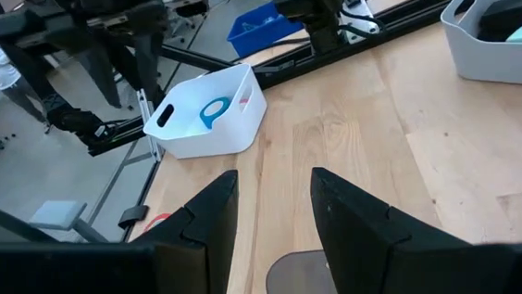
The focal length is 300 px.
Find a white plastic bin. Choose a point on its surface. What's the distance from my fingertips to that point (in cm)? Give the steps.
Where the fingertips would meet: at (273, 180), depth ≈ 10.9 cm
White plastic bin: at (176, 128), depth ≈ 57.4 cm
Ahead = object depth − fingertip depth = 57.4 − 10.9 = 46.5 cm
Right of the fingertips ≈ -14.1 cm
Down from the fingertips ≈ -2.0 cm
Total distance = √(ahead² + right² + down²) = √(46.5² + (-14.1)² + (-2.0)²) = 48.6 cm
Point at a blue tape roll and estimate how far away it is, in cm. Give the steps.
Location: (217, 104)
Edge pixels: (204, 122), (224, 97)
Size in pixels = √((224 − 204)² + (122 − 97)²) = 32 px
Physical size ≈ 5.9 cm
Distance = focal length × physical size / size in pixels = 300 × 5.9 / 32 = 55.3 cm
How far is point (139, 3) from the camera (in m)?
0.262
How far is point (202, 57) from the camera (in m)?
0.559
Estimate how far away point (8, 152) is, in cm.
470.2
